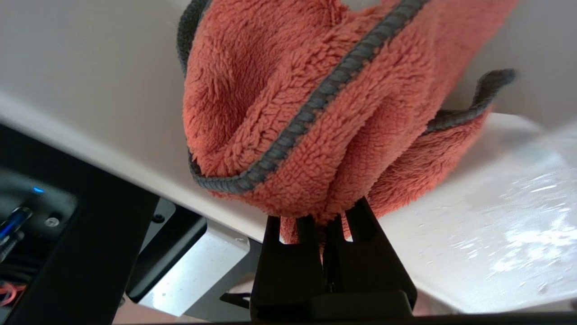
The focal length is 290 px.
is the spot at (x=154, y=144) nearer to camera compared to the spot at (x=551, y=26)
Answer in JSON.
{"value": false}

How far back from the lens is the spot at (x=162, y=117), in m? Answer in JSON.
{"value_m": 0.165}

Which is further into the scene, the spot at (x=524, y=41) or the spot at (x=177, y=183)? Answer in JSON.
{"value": "spot at (x=177, y=183)"}

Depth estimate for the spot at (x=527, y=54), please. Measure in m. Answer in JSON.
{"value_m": 0.139}

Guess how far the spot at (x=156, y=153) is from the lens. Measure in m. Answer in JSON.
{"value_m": 0.169}

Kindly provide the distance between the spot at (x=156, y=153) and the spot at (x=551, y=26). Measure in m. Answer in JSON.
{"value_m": 0.207}

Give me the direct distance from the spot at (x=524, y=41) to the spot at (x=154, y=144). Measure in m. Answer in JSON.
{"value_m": 0.199}

